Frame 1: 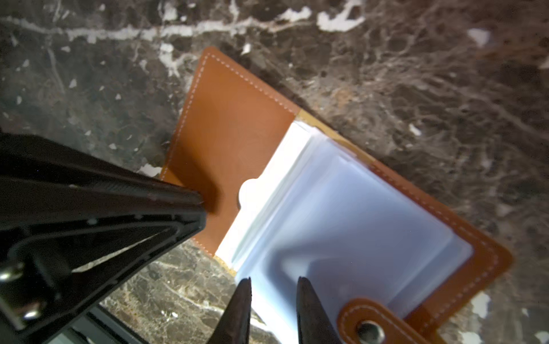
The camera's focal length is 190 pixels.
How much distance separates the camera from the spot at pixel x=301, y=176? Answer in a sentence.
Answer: The spot at pixel x=301, y=176 appears at a camera distance of 10.4 cm.
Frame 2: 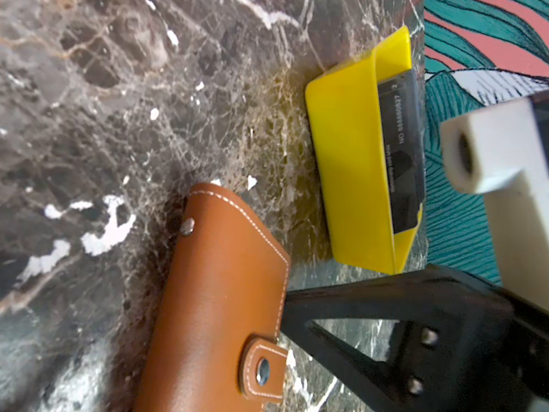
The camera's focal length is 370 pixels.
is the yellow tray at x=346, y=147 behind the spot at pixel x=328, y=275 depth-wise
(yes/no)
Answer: No
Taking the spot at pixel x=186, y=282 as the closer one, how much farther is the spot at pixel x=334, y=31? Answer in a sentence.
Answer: From the viewpoint, the spot at pixel x=334, y=31 is farther than the spot at pixel x=186, y=282 by approximately 16.2 cm.
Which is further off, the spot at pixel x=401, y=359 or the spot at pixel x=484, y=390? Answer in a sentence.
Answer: Of the spot at pixel x=401, y=359 and the spot at pixel x=484, y=390, the one with the larger depth is the spot at pixel x=401, y=359.
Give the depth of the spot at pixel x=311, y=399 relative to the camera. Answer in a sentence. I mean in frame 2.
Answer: The photo places the spot at pixel x=311, y=399 at a depth of 23.7 cm.
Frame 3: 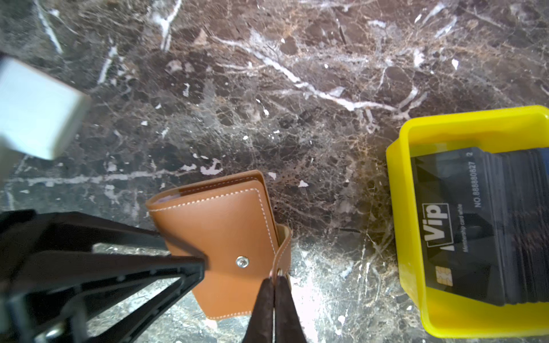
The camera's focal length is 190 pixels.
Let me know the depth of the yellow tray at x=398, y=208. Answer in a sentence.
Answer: The camera is separated from the yellow tray at x=398, y=208 by 14.7 cm.
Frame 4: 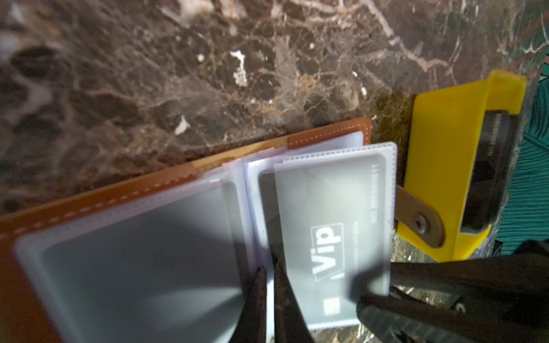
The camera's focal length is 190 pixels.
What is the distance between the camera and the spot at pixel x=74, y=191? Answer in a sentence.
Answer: The estimated depth of the spot at pixel x=74, y=191 from the camera is 5.9 cm.
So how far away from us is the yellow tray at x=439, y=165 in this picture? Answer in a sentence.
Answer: Relative to the camera, the yellow tray at x=439, y=165 sits at a depth of 13.4 cm.
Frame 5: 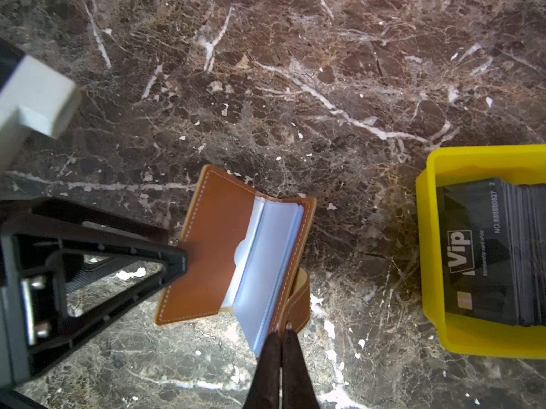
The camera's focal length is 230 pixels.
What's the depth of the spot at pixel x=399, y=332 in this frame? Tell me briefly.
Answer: The spot at pixel x=399, y=332 sits 18.7 cm from the camera.
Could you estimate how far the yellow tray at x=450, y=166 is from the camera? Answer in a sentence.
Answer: The distance between the lens and the yellow tray at x=450, y=166 is 17.4 cm.
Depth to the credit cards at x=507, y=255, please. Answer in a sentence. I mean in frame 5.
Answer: The z-distance from the camera to the credit cards at x=507, y=255 is 14.4 cm.
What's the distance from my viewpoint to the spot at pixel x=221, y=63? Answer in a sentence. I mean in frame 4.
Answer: The spot at pixel x=221, y=63 is at a depth of 7.3 cm.
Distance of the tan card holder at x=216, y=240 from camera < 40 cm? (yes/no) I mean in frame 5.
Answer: Yes
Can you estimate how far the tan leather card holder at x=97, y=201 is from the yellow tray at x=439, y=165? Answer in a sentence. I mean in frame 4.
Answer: The yellow tray at x=439, y=165 and the tan leather card holder at x=97, y=201 are 18.7 cm apart.
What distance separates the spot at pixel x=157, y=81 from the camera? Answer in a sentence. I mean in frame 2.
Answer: The z-distance from the camera to the spot at pixel x=157, y=81 is 12.5 cm.
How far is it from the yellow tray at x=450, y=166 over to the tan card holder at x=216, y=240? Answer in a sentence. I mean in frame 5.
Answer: As the crow flies, the yellow tray at x=450, y=166 to the tan card holder at x=216, y=240 is 18.6 cm.
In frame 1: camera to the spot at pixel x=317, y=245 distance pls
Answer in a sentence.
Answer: The spot at pixel x=317, y=245 has a depth from the camera of 10.4 cm.
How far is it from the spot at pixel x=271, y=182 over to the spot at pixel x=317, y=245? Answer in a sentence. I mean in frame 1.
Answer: distance from the spot at pixel x=271, y=182 to the spot at pixel x=317, y=245 is roughly 4.0 cm
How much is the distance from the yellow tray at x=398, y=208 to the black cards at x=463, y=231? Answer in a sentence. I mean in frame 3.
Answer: The direct distance between the yellow tray at x=398, y=208 and the black cards at x=463, y=231 works out to 3.8 cm.
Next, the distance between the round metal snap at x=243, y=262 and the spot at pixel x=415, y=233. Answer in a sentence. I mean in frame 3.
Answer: The real-world distance between the round metal snap at x=243, y=262 and the spot at pixel x=415, y=233 is approximately 11.4 cm.
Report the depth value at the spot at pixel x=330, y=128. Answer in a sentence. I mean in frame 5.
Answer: Looking through the camera, the spot at pixel x=330, y=128 is about 21.9 cm away.
